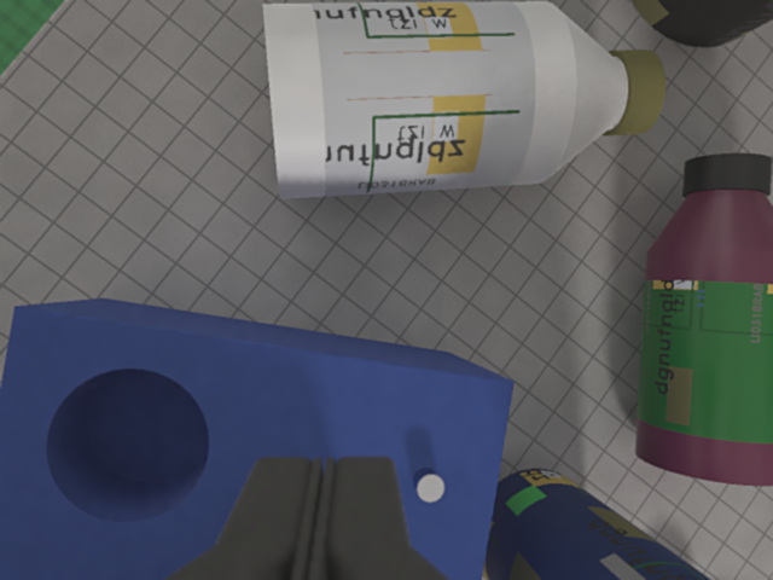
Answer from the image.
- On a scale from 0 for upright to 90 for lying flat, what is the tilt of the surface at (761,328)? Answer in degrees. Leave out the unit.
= 82
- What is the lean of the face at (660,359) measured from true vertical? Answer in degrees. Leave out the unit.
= 9
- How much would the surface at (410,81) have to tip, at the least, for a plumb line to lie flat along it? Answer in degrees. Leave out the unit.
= 85
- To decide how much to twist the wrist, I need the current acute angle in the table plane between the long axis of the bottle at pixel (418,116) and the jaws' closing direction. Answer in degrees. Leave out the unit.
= 4
